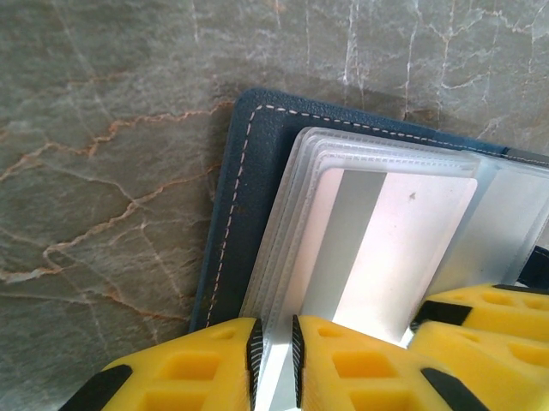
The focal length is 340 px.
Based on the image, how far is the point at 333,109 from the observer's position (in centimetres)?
8.0

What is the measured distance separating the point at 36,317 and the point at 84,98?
4.6 cm

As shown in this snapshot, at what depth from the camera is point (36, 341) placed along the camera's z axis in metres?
0.071

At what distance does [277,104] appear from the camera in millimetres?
73

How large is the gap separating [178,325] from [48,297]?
3.1 cm

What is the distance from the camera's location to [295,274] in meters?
0.084

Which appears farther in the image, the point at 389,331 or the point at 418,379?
the point at 389,331

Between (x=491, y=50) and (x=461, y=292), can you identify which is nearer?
(x=491, y=50)

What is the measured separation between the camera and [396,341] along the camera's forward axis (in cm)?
12.1

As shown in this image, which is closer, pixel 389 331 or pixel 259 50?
pixel 259 50

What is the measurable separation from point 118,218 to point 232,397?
0.041 meters

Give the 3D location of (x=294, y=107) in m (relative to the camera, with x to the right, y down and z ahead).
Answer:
(0.005, -0.022, 0.075)

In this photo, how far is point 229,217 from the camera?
0.079 m

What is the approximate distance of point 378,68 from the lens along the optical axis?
0.282ft

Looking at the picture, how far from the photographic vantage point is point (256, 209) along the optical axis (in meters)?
0.080

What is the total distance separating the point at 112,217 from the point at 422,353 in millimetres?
98

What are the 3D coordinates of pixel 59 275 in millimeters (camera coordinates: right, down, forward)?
(-43, 14, 68)
